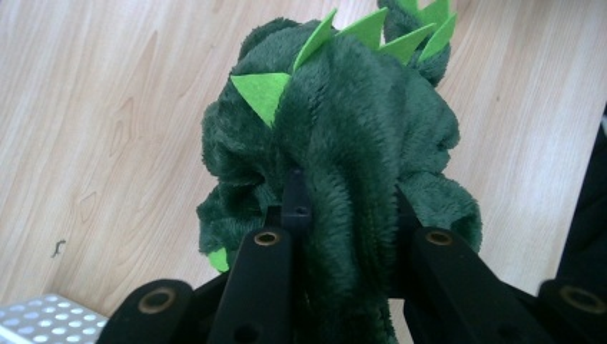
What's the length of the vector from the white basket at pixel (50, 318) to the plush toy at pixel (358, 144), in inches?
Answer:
It's about 12.1 in.
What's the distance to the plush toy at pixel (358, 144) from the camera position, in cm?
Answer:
Maybe 7.5 cm.
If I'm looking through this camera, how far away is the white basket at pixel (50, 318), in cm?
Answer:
Looks like 25.1 cm.
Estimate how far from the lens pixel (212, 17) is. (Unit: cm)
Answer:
Depth: 30.1 cm.
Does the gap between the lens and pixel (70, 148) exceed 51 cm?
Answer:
no
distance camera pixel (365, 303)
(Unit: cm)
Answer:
Maybe 7.2 cm.
